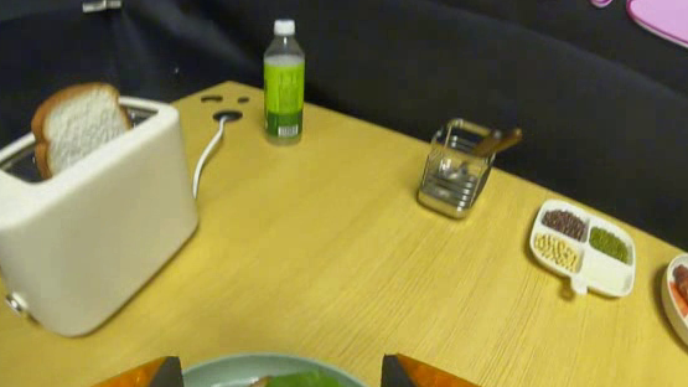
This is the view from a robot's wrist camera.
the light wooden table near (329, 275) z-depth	41.5 cm
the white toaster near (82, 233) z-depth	26.3 cm
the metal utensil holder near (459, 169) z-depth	50.5 cm
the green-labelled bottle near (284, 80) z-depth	57.6 cm
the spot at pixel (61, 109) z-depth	24.6 cm
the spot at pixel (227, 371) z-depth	27.6 cm
